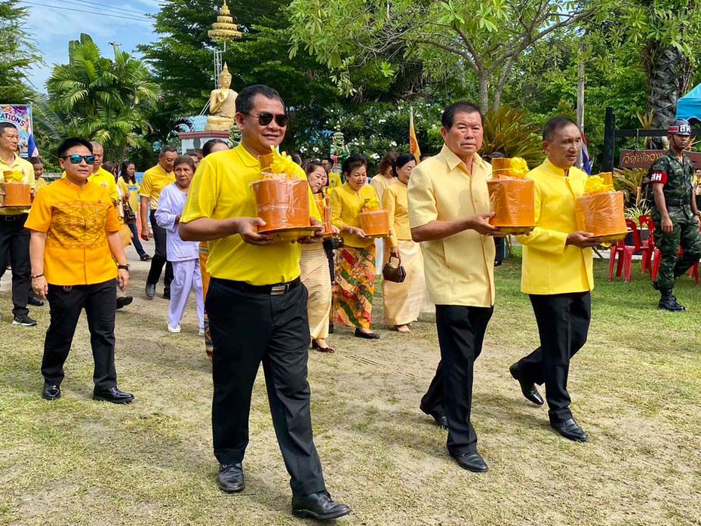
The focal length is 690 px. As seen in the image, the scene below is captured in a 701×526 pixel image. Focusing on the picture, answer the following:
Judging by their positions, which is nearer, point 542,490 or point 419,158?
point 542,490

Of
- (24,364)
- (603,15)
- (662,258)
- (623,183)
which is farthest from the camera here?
(623,183)

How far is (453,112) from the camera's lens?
3770mm

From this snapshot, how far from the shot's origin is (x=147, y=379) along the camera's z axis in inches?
212

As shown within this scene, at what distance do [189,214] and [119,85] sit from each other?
111 feet

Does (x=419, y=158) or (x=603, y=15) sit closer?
(x=419, y=158)

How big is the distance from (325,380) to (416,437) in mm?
1385

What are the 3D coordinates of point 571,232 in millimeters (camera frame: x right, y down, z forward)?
(1337, -183, 4148)

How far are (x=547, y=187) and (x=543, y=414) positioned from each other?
154 cm

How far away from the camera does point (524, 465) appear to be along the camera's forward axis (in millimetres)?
3761

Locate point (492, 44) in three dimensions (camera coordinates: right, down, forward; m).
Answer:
(2.59, -4.00, 12.51)

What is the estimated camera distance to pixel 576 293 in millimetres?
4223

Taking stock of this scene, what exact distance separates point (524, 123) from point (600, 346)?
24.1 feet

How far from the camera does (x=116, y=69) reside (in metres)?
34.0

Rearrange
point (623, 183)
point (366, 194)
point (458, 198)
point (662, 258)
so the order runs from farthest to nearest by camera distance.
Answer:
point (623, 183) → point (662, 258) → point (366, 194) → point (458, 198)

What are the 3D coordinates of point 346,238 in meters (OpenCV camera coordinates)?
(-0.04, -0.25, 6.98)

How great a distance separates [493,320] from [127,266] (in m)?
4.13

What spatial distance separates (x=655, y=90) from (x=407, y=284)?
10.3 meters

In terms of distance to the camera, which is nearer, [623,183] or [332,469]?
[332,469]

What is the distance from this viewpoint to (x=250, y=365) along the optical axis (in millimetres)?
3268

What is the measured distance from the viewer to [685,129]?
305 inches

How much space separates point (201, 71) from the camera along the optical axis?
32.6 m

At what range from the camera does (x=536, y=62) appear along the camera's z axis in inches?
534
